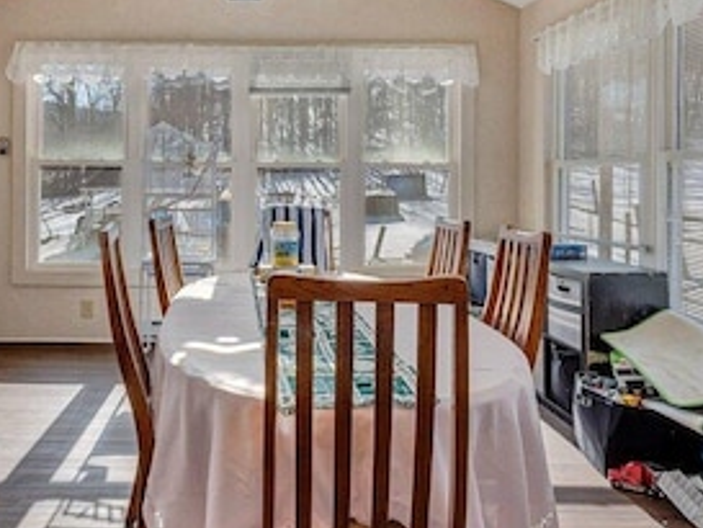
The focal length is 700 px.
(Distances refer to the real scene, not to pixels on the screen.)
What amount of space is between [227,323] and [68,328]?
9.88 ft

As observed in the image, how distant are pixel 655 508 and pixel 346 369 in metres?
1.98

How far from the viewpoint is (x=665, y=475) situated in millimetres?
2857

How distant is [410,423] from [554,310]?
2.22 metres

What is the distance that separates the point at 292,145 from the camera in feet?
15.8

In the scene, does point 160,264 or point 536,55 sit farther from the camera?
point 536,55

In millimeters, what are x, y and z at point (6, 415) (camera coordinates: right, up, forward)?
(-1689, -730, 3308)

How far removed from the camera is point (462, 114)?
4965 millimetres

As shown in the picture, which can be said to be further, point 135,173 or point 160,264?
point 135,173

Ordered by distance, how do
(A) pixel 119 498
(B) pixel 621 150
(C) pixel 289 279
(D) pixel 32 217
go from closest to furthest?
(C) pixel 289 279 < (A) pixel 119 498 < (B) pixel 621 150 < (D) pixel 32 217

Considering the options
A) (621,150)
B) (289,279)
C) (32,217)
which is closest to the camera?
(289,279)

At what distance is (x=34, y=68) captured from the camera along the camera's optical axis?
14.4ft

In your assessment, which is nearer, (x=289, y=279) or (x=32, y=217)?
(x=289, y=279)

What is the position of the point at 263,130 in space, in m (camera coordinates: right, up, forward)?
(-0.63, 0.94, 4.78)

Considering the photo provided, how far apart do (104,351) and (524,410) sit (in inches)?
139

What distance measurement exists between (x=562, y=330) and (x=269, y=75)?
2503mm

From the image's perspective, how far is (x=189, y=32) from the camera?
460 centimetres

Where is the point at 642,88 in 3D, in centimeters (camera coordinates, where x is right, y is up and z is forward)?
(141, 89, 368)

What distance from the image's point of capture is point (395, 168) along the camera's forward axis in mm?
4979

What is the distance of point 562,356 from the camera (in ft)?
11.8

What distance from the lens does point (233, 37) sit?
4641mm

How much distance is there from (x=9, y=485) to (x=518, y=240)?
2079mm

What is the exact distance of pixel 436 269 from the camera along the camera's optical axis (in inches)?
129
